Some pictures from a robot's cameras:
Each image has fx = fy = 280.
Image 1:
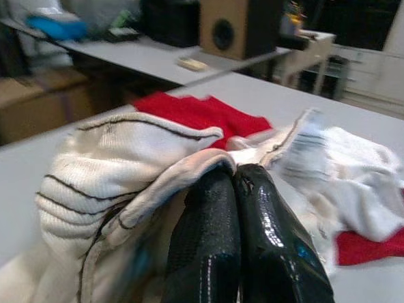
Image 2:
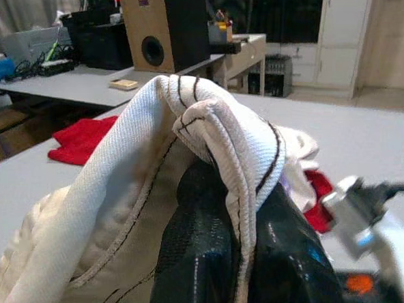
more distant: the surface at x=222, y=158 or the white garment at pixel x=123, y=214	the white garment at pixel x=123, y=214
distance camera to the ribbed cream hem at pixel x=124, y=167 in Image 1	8 centimeters
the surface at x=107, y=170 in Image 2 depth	8 centimeters
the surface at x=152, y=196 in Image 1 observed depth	7 centimeters
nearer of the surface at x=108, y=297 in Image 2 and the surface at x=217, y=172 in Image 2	the surface at x=217, y=172 in Image 2
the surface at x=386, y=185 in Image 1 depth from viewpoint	36 centimeters
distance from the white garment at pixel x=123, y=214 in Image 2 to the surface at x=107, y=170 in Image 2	2 centimeters
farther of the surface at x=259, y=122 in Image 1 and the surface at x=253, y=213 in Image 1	the surface at x=259, y=122 in Image 1
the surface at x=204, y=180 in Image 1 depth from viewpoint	7 centimeters
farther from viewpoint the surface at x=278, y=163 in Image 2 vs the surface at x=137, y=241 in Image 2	the surface at x=137, y=241 in Image 2
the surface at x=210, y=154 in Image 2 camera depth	7 centimeters
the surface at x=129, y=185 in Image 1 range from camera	8 centimeters
